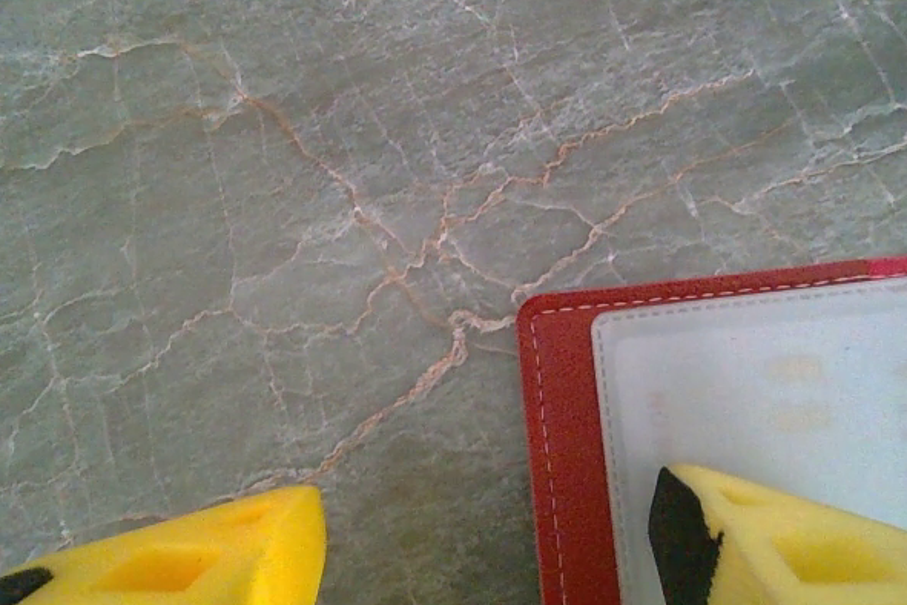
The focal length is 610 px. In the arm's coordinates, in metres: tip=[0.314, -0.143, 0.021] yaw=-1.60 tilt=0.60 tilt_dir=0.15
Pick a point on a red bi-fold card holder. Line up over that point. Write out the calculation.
Red bi-fold card holder: at (798, 381)
Where the gripper would land: (498, 484)
Offset right in the picture: about 0.050 m
Offset up in the picture: about 0.017 m
Picture right, in the arm's axes = (cos(yaw), sin(yaw)) = (cos(-1.60), sin(-1.60)) = (-0.029, -1.000)
Picture up, in the arm's axes = (-sin(yaw), cos(yaw)) = (1.000, -0.029)
Move = offset right * picture right + offset up * picture up = 0.050 * (-0.029, -1.000) + 0.017 * (1.000, -0.029) = (0.016, -0.050) m
New position = tip + move = (0.314, -0.143) + (0.016, -0.050) = (0.330, -0.193) m
Length of the move = sqrt(0.016^2 + (-0.050)^2) = 0.052 m
Already lined up (within 0.02 m)? 0.052 >= 0.02, so no
